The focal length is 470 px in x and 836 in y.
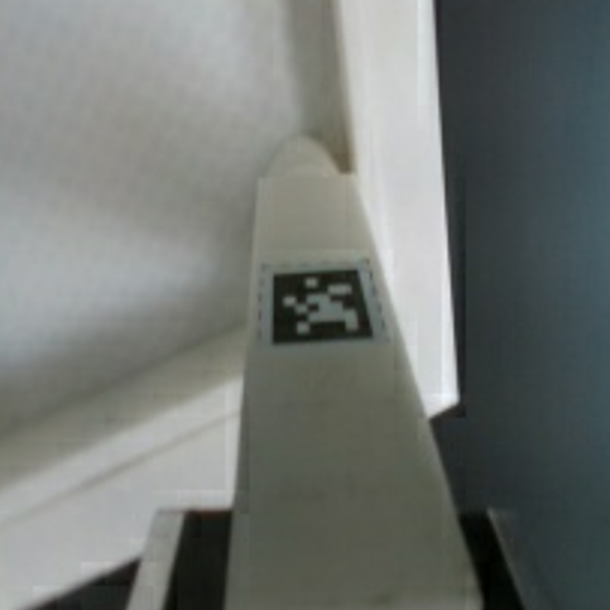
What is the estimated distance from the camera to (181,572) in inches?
3.10

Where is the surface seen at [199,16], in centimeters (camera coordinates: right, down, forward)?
(-3.7, -5.7, 16.6)

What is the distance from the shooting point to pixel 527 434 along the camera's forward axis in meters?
0.21

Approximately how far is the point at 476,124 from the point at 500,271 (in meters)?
0.04

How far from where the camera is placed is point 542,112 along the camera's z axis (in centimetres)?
18.4

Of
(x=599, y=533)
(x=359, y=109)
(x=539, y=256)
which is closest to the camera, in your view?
(x=359, y=109)

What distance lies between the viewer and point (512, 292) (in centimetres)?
19.9

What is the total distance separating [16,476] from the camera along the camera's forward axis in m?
0.17

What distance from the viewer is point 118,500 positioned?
17.0 cm

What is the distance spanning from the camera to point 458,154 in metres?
0.18

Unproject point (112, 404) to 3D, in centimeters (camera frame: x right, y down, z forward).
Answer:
(-7.3, 2.1, 18.1)

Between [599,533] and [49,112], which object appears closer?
[49,112]

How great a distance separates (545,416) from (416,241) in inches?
3.73

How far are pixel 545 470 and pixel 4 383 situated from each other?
232 mm

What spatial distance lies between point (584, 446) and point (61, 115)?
0.759 feet

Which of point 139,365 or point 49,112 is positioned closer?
point 49,112

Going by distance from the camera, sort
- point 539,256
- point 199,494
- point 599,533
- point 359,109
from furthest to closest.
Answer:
point 599,533 → point 539,256 → point 199,494 → point 359,109

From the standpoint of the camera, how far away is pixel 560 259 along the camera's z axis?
0.649 feet

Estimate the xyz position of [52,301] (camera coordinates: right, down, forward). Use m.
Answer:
(-0.097, -0.001, 0.182)

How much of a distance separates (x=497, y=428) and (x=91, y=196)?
0.579ft

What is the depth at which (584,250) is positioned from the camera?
0.649ft

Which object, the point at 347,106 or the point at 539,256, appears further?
the point at 539,256

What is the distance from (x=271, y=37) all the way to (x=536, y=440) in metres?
0.15
